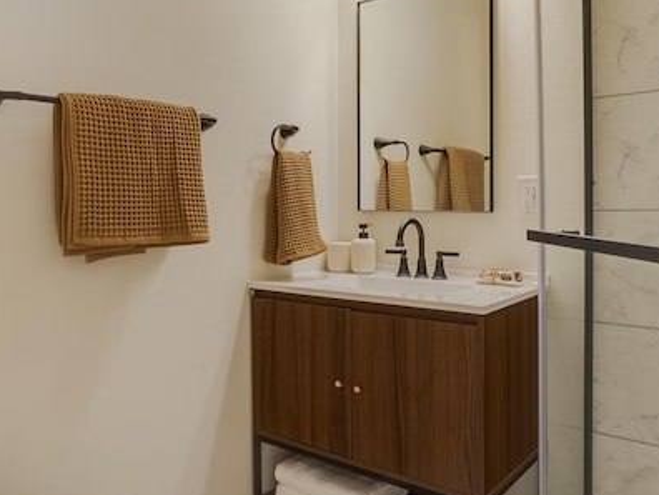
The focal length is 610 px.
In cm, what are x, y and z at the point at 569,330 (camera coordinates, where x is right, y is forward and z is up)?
(59, 163, -20)

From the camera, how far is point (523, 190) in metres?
2.17

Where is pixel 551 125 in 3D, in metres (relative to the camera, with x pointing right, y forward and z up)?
(0.54, 1.57, 0.30)

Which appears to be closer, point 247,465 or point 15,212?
point 15,212

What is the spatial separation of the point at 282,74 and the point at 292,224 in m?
0.57

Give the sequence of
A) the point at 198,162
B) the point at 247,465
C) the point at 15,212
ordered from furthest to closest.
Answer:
1. the point at 247,465
2. the point at 198,162
3. the point at 15,212

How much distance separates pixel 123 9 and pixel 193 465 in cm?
141

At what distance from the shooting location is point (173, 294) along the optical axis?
1851mm

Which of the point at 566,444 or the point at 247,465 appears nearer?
the point at 566,444

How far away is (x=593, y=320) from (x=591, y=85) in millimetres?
566

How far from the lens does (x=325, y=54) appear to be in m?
2.46

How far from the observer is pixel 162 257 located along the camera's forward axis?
1812 millimetres

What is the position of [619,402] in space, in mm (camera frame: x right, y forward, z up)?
(680, 1569, -363)

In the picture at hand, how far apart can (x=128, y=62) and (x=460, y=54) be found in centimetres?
119

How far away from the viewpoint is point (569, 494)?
1.67 metres

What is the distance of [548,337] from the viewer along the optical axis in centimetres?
160

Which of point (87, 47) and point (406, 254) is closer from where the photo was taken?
point (87, 47)

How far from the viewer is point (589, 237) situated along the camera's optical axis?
59.1 inches

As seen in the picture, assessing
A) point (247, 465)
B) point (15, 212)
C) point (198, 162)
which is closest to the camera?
point (15, 212)

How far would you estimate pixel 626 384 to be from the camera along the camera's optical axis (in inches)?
60.8

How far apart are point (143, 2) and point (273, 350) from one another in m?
1.19

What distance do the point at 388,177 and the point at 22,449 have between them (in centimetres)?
157

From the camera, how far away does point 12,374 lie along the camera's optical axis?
4.79 feet
